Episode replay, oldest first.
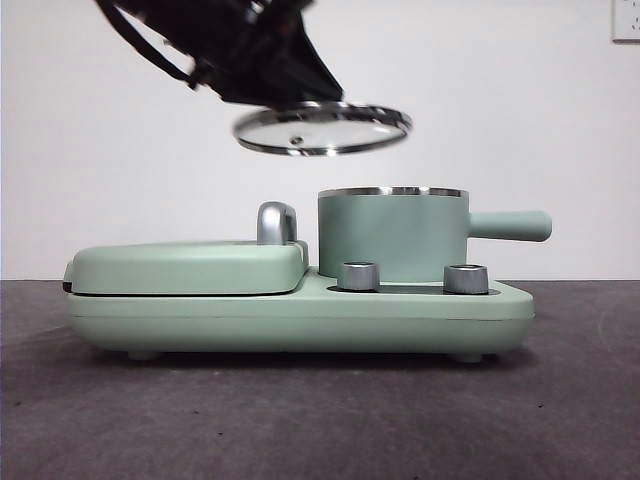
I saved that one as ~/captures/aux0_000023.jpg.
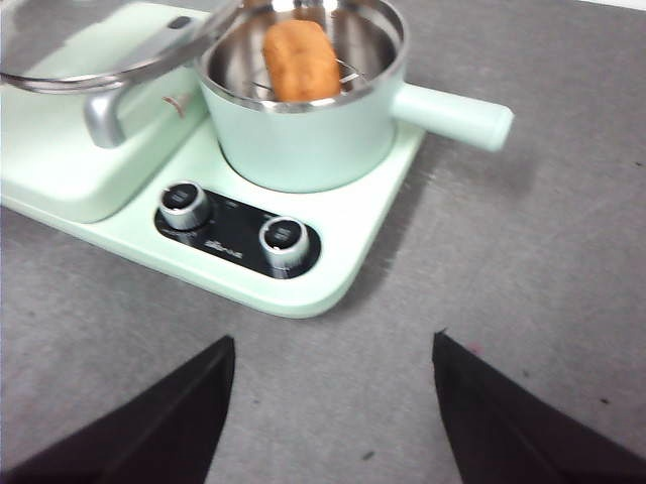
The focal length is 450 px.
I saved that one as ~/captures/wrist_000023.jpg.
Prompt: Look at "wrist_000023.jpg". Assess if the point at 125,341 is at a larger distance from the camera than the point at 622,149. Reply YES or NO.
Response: NO

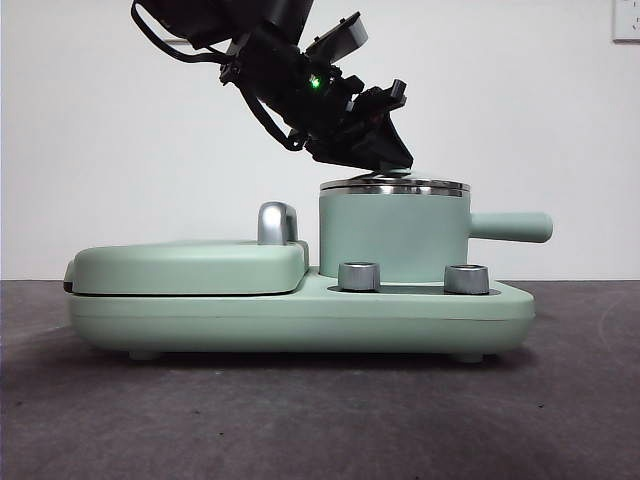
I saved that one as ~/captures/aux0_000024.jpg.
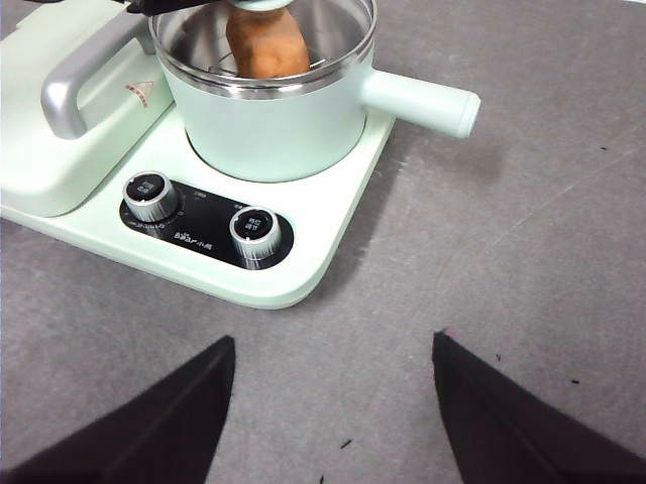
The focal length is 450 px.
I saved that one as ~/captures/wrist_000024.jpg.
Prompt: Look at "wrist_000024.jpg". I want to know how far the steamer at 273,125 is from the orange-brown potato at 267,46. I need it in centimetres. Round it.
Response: 6cm or so.

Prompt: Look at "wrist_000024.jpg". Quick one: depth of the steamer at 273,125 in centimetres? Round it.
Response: 31cm from the camera.

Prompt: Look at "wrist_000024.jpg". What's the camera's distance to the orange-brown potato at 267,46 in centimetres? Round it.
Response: I'd estimate 32cm.

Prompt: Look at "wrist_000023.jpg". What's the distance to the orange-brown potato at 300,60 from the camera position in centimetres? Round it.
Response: 32cm.

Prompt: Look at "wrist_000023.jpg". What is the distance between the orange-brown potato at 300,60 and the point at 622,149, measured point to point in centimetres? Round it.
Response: Approximately 34cm.

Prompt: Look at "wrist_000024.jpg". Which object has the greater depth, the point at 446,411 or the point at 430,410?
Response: the point at 430,410

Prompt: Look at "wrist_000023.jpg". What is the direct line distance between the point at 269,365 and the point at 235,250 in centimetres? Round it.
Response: Roughly 9cm.

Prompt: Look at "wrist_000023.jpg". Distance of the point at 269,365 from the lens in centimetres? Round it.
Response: Depth: 34cm.

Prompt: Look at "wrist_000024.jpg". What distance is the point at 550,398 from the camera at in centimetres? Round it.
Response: 32cm, roughly.

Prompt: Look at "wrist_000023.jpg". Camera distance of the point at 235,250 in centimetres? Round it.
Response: Its depth is about 33cm.

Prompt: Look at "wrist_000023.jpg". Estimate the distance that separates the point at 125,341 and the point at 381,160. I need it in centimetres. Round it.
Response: About 25cm apart.

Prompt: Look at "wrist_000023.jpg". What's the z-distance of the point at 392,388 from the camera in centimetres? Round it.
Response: It's about 33cm away.

